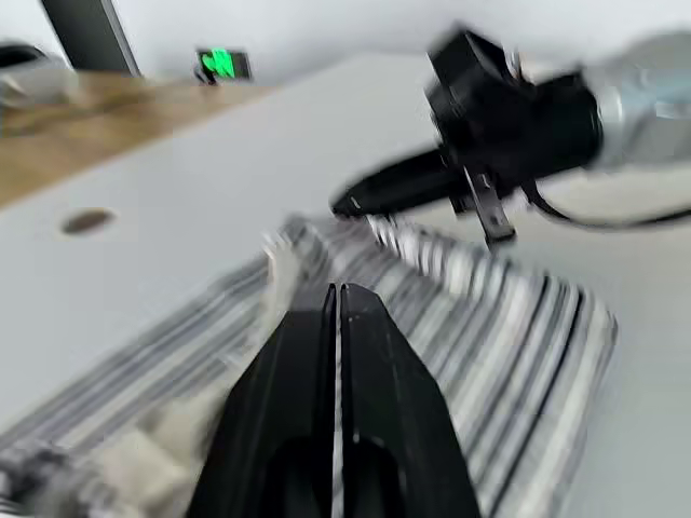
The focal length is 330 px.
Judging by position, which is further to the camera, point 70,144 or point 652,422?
point 70,144

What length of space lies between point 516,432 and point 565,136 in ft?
0.507

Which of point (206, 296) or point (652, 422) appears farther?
point (206, 296)

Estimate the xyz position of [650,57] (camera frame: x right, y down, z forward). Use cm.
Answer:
(15.6, -11.4, 16.6)

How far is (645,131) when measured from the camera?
172 mm

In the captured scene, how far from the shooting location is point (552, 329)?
0.205 meters

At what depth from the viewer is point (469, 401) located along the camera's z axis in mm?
177

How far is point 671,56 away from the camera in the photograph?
16.2cm

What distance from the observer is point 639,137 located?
174 mm

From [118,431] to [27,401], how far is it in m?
0.066

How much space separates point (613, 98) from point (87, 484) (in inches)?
12.70

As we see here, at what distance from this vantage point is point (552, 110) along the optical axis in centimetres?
16.8

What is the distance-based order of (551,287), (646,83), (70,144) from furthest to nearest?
1. (70,144)
2. (551,287)
3. (646,83)

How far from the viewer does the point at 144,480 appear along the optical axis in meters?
0.154

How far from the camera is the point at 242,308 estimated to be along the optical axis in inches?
9.08

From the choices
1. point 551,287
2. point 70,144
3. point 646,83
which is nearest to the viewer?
point 646,83

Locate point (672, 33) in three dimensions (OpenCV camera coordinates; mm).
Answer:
(172, -130, 167)

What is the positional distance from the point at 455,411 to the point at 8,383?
0.868 ft

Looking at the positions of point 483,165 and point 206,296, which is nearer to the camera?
point 483,165

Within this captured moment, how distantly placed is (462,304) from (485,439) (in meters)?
0.086

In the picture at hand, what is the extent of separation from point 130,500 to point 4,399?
0.113m

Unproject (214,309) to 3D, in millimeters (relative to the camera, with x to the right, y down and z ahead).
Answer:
(-97, 23, 232)

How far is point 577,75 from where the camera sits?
17.5cm
